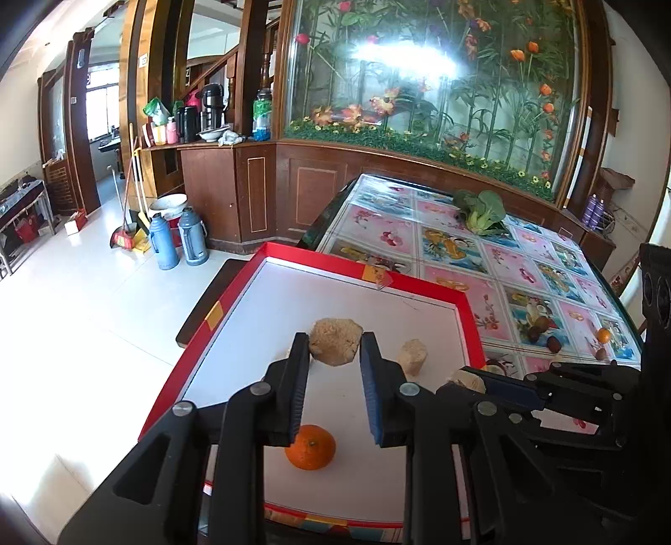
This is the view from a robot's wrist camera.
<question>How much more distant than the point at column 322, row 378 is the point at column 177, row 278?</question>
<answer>1.17m</answer>
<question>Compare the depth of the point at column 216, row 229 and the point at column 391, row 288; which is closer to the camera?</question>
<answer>the point at column 391, row 288</answer>
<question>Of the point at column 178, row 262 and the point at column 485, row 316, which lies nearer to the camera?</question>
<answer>the point at column 485, row 316</answer>
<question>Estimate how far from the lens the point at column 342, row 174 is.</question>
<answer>1.34m</answer>
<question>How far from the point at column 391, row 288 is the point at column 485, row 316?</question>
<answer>0.14m</answer>
